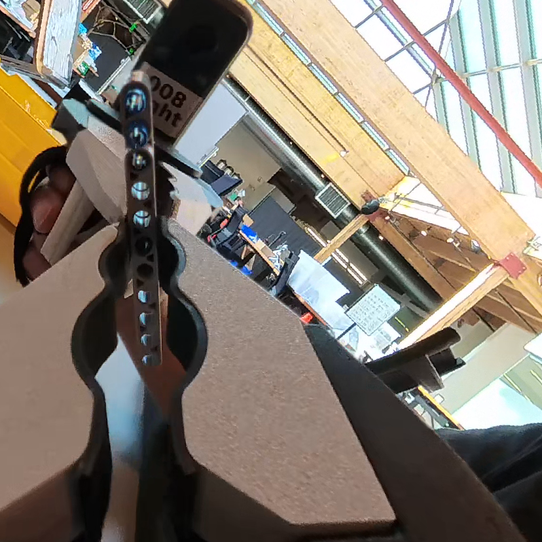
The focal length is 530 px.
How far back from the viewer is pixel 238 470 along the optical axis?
71mm

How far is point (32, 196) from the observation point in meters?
0.239

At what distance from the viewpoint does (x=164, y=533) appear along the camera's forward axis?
30.4 centimetres

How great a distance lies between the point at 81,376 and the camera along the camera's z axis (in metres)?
0.080

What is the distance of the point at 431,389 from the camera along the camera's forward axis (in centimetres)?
122.4

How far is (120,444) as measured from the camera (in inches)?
14.67

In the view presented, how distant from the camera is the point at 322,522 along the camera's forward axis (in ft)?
0.221
